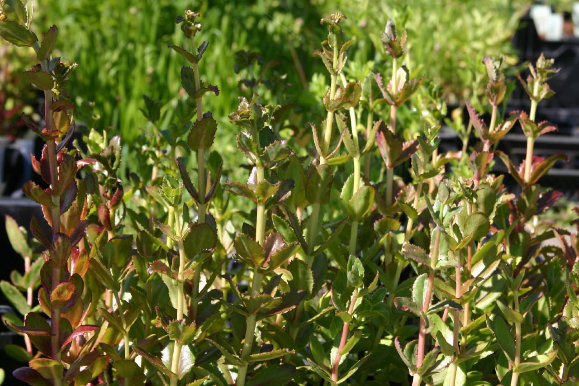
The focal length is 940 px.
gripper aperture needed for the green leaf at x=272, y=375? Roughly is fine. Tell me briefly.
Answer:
Close to 15 mm.
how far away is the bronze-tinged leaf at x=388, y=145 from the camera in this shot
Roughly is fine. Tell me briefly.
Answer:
835 mm.
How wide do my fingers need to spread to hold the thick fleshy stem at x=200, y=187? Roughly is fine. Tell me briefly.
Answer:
The thick fleshy stem at x=200, y=187: about 6 mm.
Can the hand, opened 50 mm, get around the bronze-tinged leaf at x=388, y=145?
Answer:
Yes
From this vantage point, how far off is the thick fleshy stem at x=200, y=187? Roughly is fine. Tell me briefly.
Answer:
735 mm or so.
